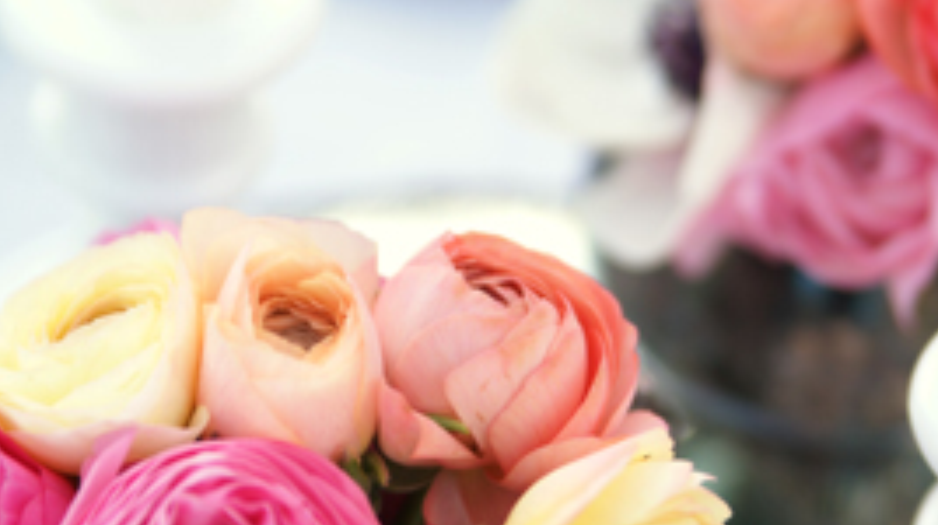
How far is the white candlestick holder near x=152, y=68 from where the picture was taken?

Around 51.2 cm.

